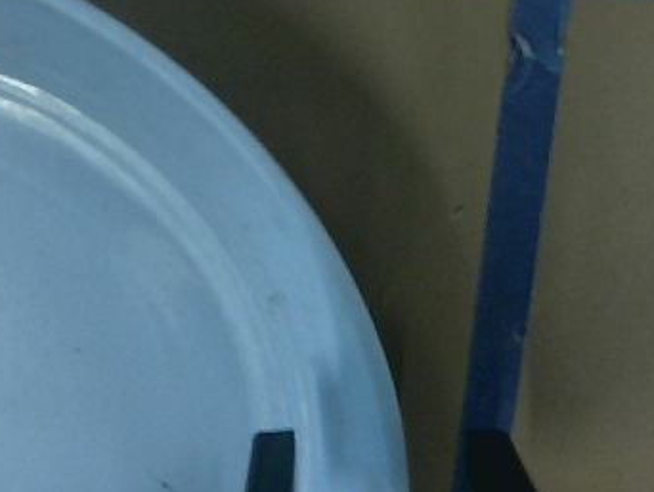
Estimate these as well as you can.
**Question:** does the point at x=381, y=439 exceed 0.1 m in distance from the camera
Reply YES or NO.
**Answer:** YES

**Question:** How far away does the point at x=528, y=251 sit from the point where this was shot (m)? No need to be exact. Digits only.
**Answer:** 0.16

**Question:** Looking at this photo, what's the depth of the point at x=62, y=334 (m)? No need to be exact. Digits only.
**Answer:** 0.17

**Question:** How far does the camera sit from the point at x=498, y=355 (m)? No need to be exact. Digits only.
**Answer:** 0.17

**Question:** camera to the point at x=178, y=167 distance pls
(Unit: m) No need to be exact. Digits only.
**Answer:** 0.15

